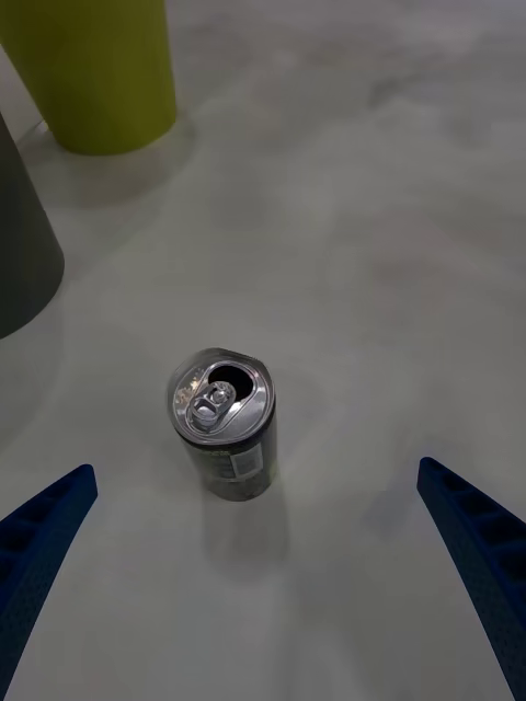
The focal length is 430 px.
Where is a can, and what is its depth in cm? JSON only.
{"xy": [226, 422], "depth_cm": 20.2}
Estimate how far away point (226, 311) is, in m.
0.368
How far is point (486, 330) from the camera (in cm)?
34.7
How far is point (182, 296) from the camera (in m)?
0.379
